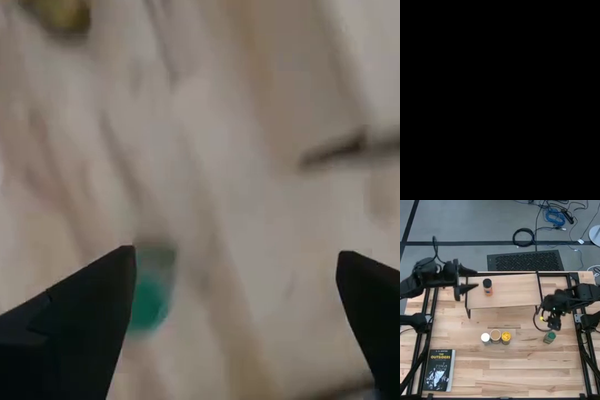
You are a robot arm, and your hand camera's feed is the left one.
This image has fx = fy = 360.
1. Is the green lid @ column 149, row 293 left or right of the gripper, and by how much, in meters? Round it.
left 0.05 m
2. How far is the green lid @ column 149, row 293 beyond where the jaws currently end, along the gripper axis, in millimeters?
98 mm
